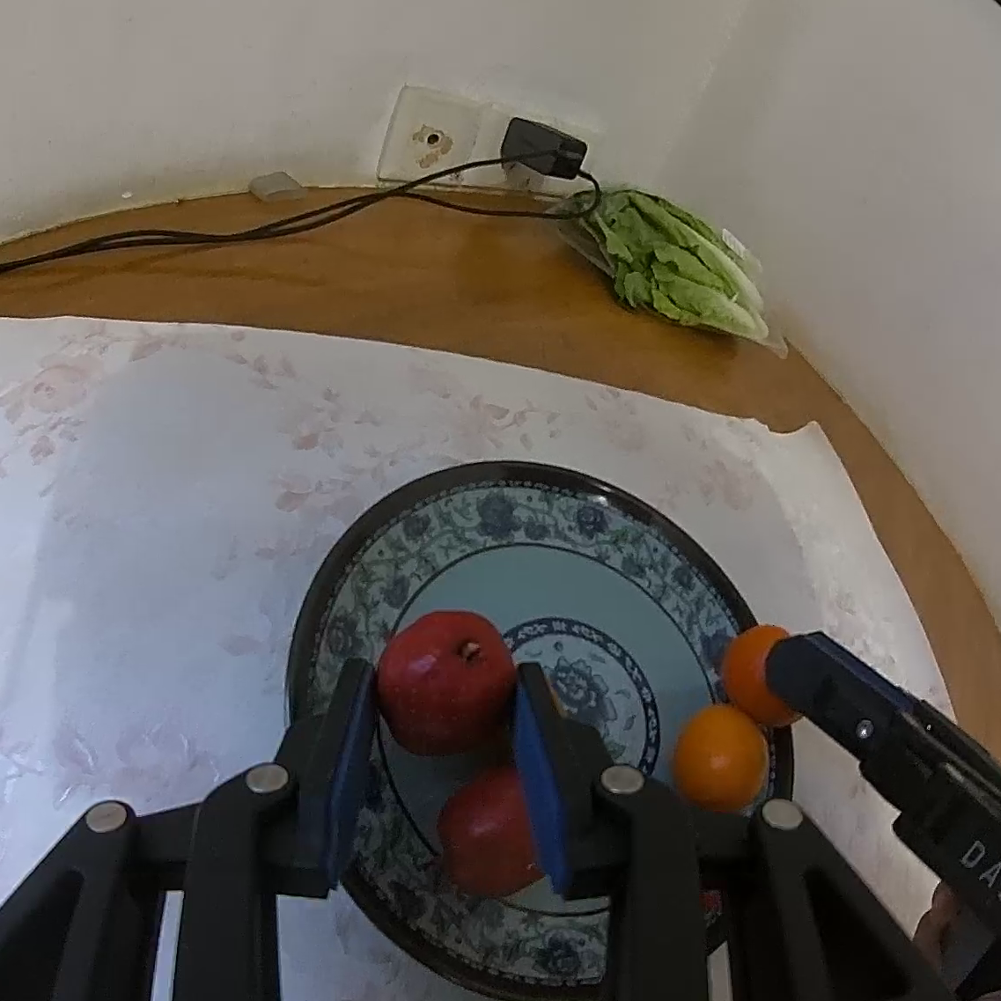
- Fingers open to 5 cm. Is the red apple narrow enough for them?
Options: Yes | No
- Yes
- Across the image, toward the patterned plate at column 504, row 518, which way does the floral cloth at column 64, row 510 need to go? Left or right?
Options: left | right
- right
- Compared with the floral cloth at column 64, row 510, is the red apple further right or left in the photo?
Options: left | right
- right
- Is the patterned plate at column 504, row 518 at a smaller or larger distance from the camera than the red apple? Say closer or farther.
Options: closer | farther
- farther
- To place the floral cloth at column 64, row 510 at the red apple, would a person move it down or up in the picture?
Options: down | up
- down
